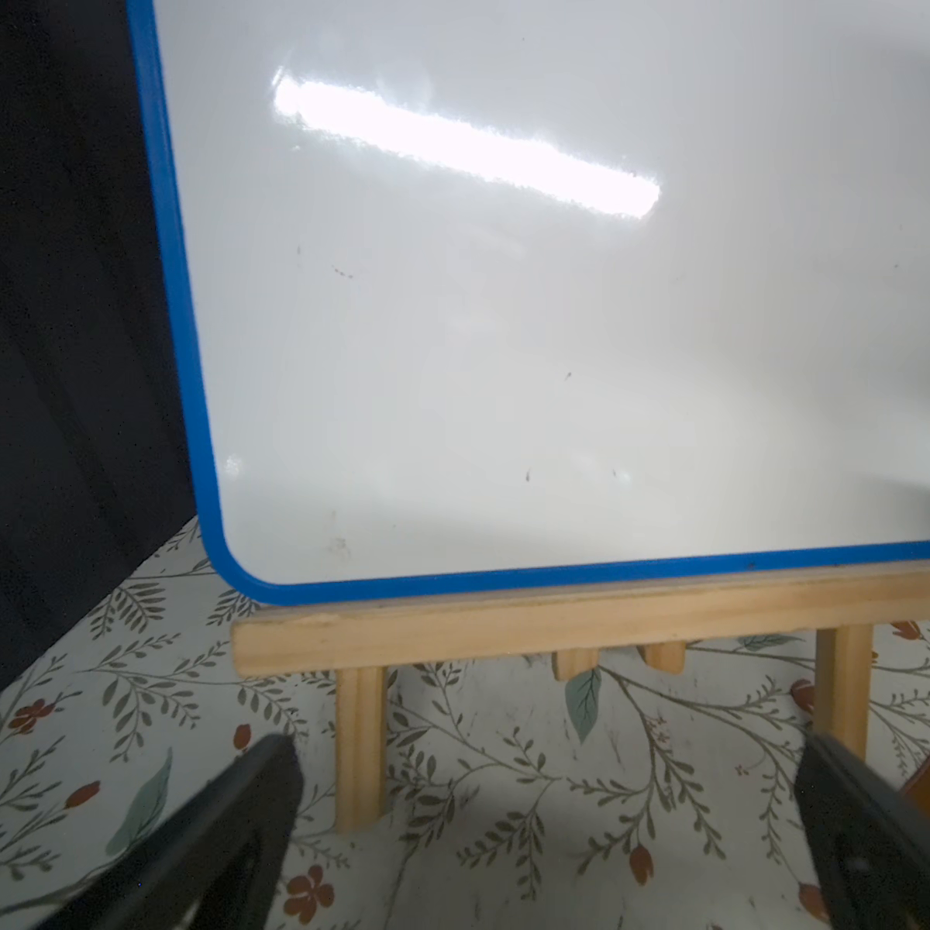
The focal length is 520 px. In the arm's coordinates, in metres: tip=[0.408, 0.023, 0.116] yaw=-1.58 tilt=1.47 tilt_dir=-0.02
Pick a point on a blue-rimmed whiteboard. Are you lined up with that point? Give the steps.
Blue-rimmed whiteboard: pixel (605, 322)
Spot straight below the gripper: below the image
Gap right in the image ≈ 0.014 m
Gap up in the image ≈ 0.088 m
Image right, in the arm's axes = (cos(yaw), sin(yaw)) = (cos(-1.58), sin(-1.58)) = (-0.009, -1.000)
Image up, in the arm's axes = (-sin(yaw), cos(yaw)) = (1.000, -0.009)
Move = gap right × image right + gap up × image up = 0.014 × (-0.009, -1.000) + 0.088 × (1.000, -0.009) = (0.088, -0.015) m
Goal = tip + move = (0.408, 0.023) + (0.088, -0.015) = (0.496, 0.008) m
Length of the move = √(0.088² + (-0.015)²) = 0.089 m
Lined up (within 0.02 m)? 0.089 ≥ 0.02, so no
